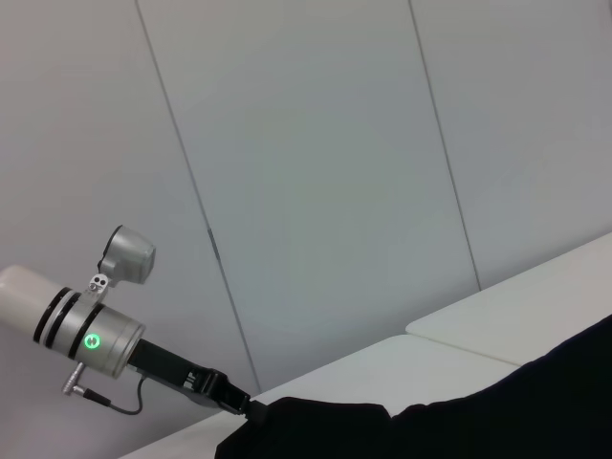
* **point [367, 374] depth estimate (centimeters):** 72.2
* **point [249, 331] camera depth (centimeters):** 82.0
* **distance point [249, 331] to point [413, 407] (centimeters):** 30.3
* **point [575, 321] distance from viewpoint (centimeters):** 70.1
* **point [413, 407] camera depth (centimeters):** 58.9
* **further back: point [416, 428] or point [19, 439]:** point [19, 439]
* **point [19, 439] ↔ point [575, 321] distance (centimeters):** 68.7
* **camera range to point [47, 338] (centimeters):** 49.2
